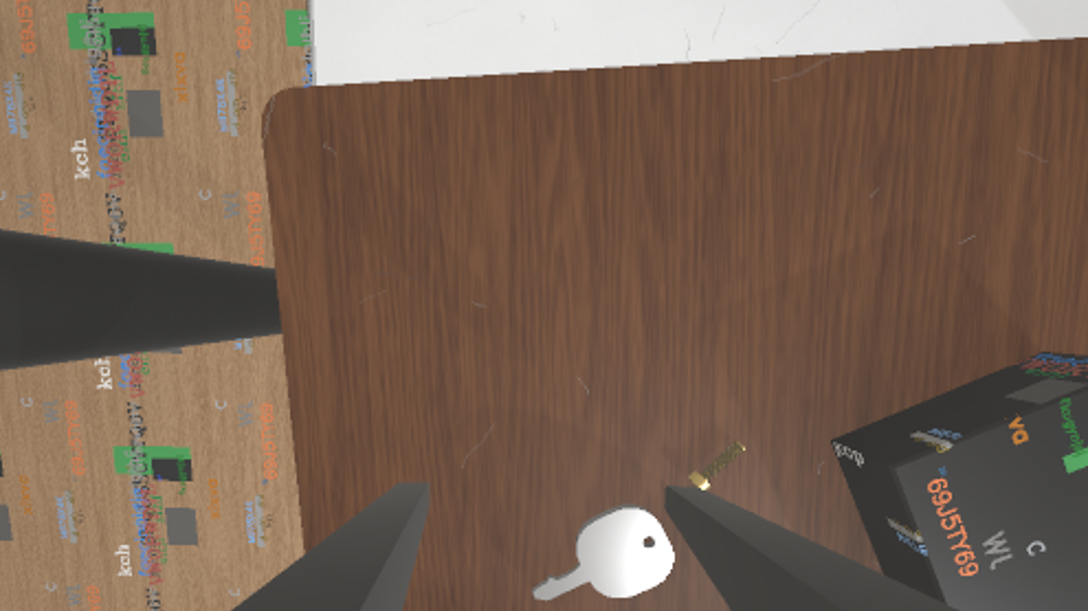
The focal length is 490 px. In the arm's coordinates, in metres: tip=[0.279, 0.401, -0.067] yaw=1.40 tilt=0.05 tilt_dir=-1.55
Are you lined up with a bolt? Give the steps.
Bolt: pixel (715, 467)
Going straight down, the gripper lands at: (542, 463)
Offset right in the picture ≈ 0.051 m
Offset up in the picture ≈ 0.002 m
Picture right, in the arm's axes = (cos(yaw), sin(yaw)) = (cos(1.40), sin(1.40)) = (0.170, 0.985)
Picture up, in the arm's axes = (-sin(yaw), cos(yaw)) = (-0.985, 0.170)
Move = offset right × picture right + offset up × picture up = 0.051 × (0.170, 0.985) + 0.002 × (-0.985, 0.170) = (0.007, 0.051) m
Target = tip + move = (0.279, 0.401) + (0.007, 0.051) = (0.286, 0.452) m
Length of the move = √(0.007² + 0.051²) = 0.051 m
Lined up (within 0.02 m)? 0.051 ≥ 0.02, so no
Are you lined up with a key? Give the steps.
Key: pixel (616, 554)
Going straight down, the gripper lands at: (542, 463)
Offset right in the picture ≈ 0.024 m
Offset up in the picture ≈ -0.028 m
Picture right, in the arm's axes = (cos(yaw), sin(yaw)) = (cos(1.40), sin(1.40)) = (0.170, 0.985)
Picture up, in the arm's axes = (-sin(yaw), cos(yaw)) = (-0.985, 0.170)
Move = offset right × picture right + offset up × picture up = 0.024 × (0.170, 0.985) + (-0.028) × (-0.985, 0.170) = (0.032, 0.019) m
Target = tip + move = (0.279, 0.401) + (0.032, 0.019) = (0.311, 0.420) m
Length of the move = √(0.032² + 0.019²) = 0.037 m
Lined up (within 0.02 m)? 0.037 ≥ 0.02, so no
